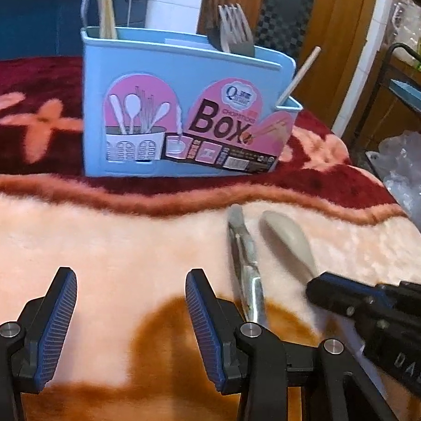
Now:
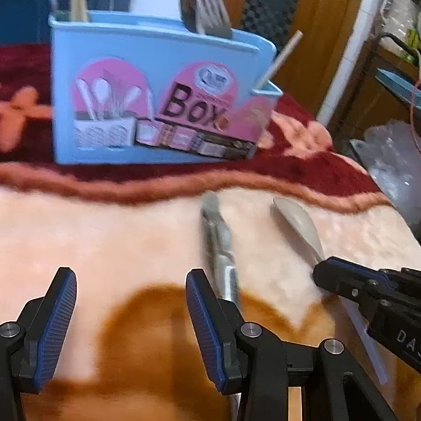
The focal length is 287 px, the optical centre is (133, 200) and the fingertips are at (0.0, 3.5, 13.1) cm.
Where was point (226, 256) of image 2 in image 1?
[251, 267]
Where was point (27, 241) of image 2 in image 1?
[60, 252]
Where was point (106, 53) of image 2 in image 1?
[137, 70]
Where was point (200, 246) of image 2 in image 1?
[227, 257]
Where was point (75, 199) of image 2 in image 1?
[107, 211]
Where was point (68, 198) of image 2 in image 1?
[100, 210]
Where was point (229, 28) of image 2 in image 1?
[252, 45]
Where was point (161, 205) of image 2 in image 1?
[190, 218]
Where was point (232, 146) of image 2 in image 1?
[255, 160]
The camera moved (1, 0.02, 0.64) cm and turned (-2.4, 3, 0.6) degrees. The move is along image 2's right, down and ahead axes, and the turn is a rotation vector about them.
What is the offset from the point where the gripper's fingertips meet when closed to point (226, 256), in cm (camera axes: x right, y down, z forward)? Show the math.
In image 1: (251, 267)
Lens distortion: too large to triangulate
Depth ≈ 16.4 cm
Right of the camera ≈ 5.6 cm
Down from the camera ≈ 3.4 cm
Offset = (right, down, depth) − fingertips = (5.6, 3.4, 16.4) − (0.0, 3.5, 13.1) = (5.6, -0.1, 3.3) cm
If I closed now, would that point be between the fingertips? no
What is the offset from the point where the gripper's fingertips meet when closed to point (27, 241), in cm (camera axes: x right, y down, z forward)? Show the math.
In image 1: (60, 252)
Lens distortion: too large to triangulate
Depth ≈ 15.9 cm
Right of the camera ≈ -6.3 cm
Down from the camera ≈ 2.4 cm
Offset = (right, down, depth) − fingertips = (-6.3, 2.4, 15.9) − (0.0, 3.5, 13.1) = (-6.3, -1.1, 2.8) cm
If I closed now, would that point be between the fingertips? no
